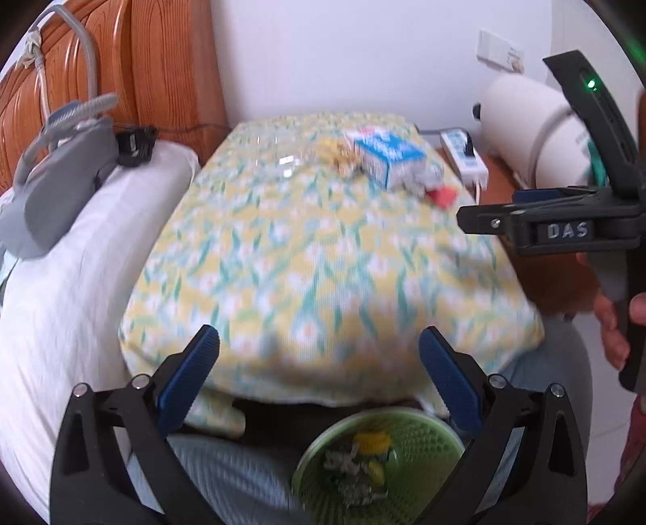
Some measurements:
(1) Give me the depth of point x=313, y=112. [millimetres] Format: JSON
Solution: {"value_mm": 518}
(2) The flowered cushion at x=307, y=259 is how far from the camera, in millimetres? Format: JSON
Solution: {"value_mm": 218}
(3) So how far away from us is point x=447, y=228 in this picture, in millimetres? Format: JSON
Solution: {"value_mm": 241}
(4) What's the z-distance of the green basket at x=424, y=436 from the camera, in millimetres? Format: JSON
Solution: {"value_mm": 332}
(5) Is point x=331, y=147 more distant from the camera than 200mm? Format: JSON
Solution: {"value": true}
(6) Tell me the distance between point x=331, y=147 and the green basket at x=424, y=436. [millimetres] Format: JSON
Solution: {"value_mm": 486}
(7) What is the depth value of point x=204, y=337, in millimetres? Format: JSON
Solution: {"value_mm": 92}
